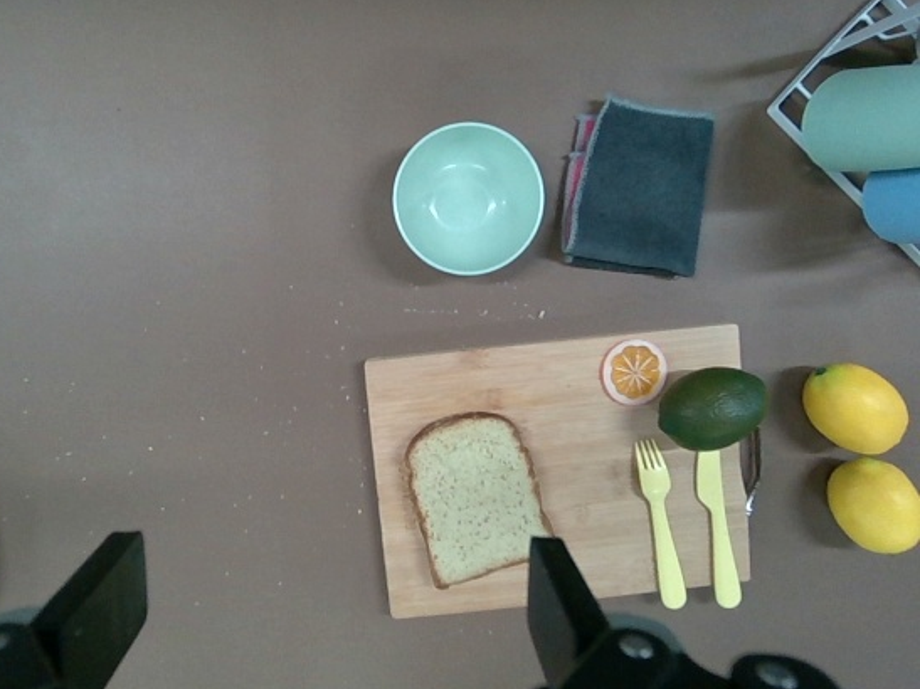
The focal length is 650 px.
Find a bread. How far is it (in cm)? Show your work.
Location: (480, 515)
Edges: (451, 417), (497, 569)
Span in the image = sqrt((497 - 451)^2 + (569 - 417)^2) = 159 px
Physical span: about 14.0 cm
Distance from the camera = focal length * physical span / span in the image = 650 * 14.0 / 159 = 57.2 cm
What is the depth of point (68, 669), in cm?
11.4
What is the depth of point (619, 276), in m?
0.57
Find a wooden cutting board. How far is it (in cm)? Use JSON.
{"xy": [577, 434], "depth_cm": 57.2}
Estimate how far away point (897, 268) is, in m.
0.57
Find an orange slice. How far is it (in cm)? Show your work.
Location: (634, 367)
Edges: (601, 372), (666, 372)
Span in the image = 666 - 601 = 65 px
Physical span: about 5.7 cm
Distance from the camera = focal length * physical span / span in the image = 650 * 5.7 / 65 = 57.0 cm
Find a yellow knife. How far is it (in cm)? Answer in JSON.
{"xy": [708, 462], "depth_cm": 57.1}
